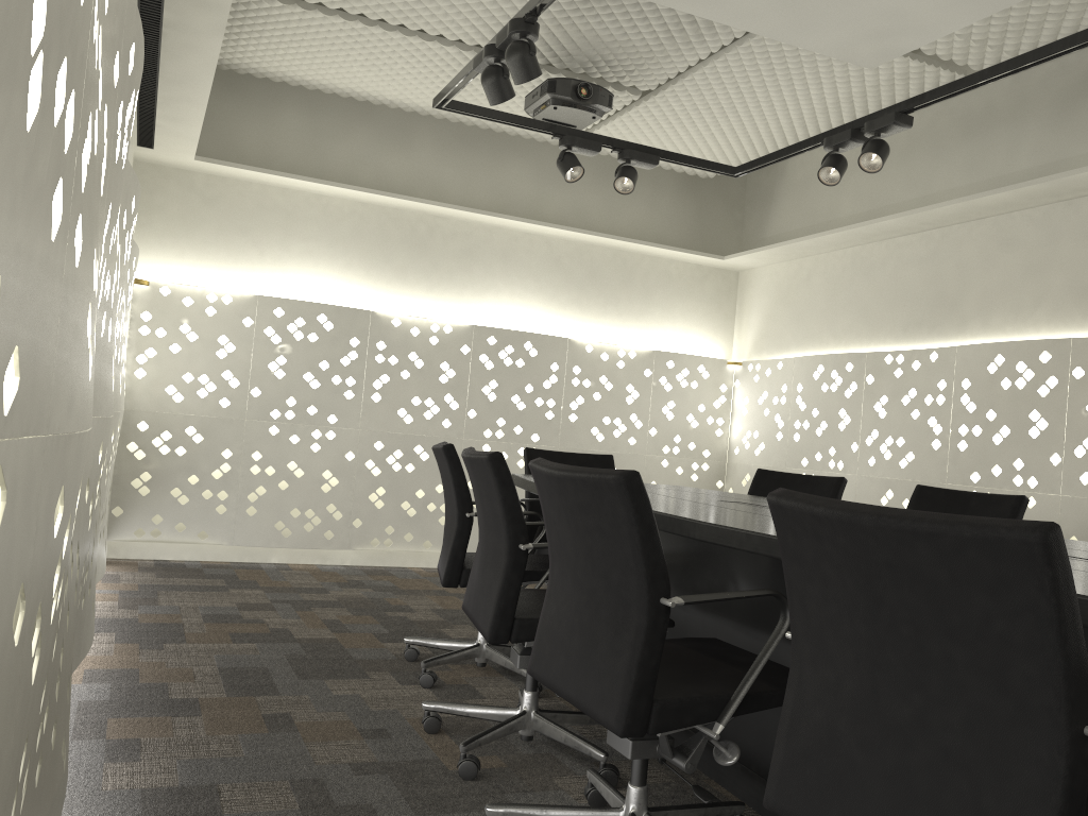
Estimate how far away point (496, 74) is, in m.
3.074
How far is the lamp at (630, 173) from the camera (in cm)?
407.9
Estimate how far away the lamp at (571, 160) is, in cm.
395.8
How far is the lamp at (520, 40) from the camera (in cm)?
293.2
